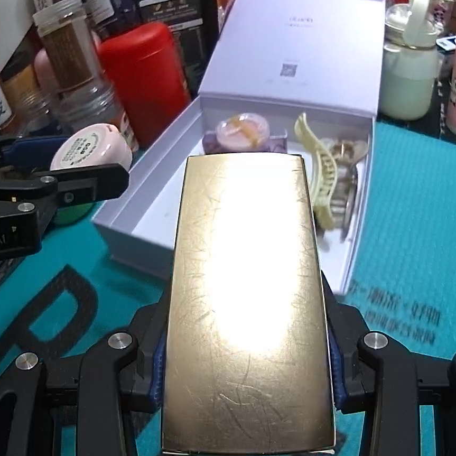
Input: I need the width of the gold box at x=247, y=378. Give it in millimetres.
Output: I'd put it at 44 mm.
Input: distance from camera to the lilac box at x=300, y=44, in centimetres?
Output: Looks like 38.2 cm.
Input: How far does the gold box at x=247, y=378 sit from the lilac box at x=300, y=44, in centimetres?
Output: Best guess: 39.4 cm.
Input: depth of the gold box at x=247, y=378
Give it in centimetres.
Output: About 7.5 cm from the camera.
